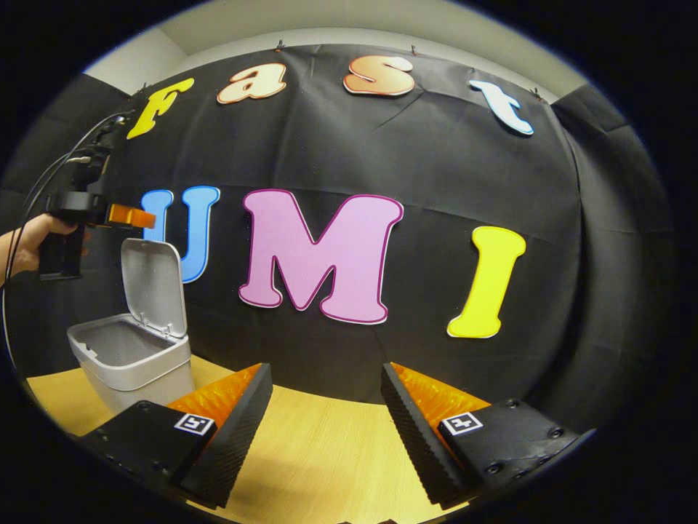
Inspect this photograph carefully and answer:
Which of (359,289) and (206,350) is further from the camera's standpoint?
(206,350)

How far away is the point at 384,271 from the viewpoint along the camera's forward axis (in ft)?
1.559

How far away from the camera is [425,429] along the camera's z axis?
65 millimetres

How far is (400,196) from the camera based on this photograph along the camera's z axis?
1.505 ft

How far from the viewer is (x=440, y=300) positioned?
47.5cm

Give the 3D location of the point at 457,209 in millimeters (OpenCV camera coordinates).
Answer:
(237, -127, 452)

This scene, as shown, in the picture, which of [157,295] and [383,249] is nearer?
[157,295]

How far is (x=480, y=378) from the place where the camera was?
494 millimetres

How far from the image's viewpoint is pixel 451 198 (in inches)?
17.79

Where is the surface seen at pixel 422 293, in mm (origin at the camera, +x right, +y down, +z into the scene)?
(157, 75, 476)

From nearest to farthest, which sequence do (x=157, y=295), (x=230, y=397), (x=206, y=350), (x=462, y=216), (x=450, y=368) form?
(x=230, y=397) → (x=157, y=295) → (x=462, y=216) → (x=450, y=368) → (x=206, y=350)

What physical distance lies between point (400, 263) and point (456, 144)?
0.358 meters

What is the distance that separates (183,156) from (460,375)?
1.047 meters

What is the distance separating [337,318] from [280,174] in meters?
0.389

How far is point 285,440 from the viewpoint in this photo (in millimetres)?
353

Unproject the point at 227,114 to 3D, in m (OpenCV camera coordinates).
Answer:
(-0.334, -0.496, 0.476)

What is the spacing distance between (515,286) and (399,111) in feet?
1.823

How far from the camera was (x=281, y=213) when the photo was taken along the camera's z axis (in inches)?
18.75

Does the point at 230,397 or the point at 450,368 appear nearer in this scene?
the point at 230,397

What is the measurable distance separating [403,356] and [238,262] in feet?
1.553

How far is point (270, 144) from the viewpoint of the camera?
18.56 inches

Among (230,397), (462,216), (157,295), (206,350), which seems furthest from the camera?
(206,350)

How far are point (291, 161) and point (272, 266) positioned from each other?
27.3 cm
